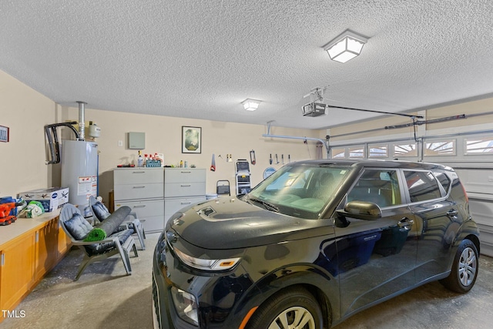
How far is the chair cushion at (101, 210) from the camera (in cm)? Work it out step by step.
Edge pixels: (94, 202), (105, 218)
Actual span ≈ 31.5 cm
Span in pixels = sqrt((105 - 94)^2 + (218 - 202)^2) = 19 px
Focal length ≈ 210 px
Depth = focal length * actual span / span in pixels = 210 * 31.5 / 19 = 348.2 cm
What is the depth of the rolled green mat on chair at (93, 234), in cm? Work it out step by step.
Edge pixels: (83, 239), (106, 237)
Actual span ≈ 27.4 cm
Span in pixels = sqrt((106 - 83)^2 + (239 - 237)^2) = 23 px
Depth = focal length * actual span / span in pixels = 210 * 27.4 / 23 = 250.2 cm
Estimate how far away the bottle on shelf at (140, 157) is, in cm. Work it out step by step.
Edge pixels: (141, 150), (140, 167)
Actual span ≈ 36.5 cm
Span in pixels = sqrt((141 - 140)^2 + (167 - 150)^2) = 17 px
Depth = focal length * actual span / span in pixels = 210 * 36.5 / 17 = 450.9 cm
